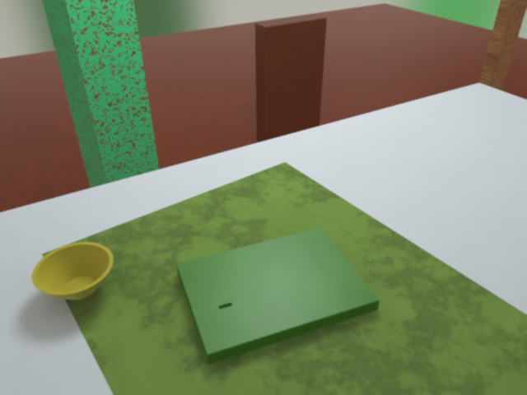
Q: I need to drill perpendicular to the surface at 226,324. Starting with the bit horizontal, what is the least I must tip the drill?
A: 90°.
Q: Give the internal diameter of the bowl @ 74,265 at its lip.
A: 76 mm.
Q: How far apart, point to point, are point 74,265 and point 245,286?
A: 204 mm.
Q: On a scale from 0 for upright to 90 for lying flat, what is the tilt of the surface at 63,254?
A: 30°.
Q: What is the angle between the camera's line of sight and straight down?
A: 56°.
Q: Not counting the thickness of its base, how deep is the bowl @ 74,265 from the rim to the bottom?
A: 30 mm.
